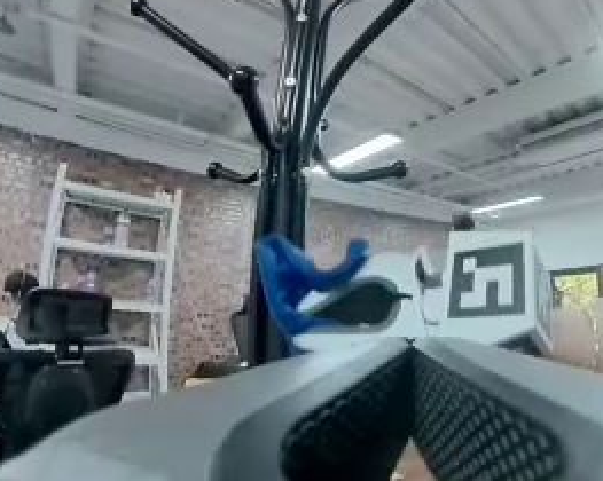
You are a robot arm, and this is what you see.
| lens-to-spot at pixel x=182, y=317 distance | 3.52 m. |
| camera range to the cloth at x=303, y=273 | 0.31 m. |
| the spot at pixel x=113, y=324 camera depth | 3.16 m. |
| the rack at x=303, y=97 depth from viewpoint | 0.34 m. |
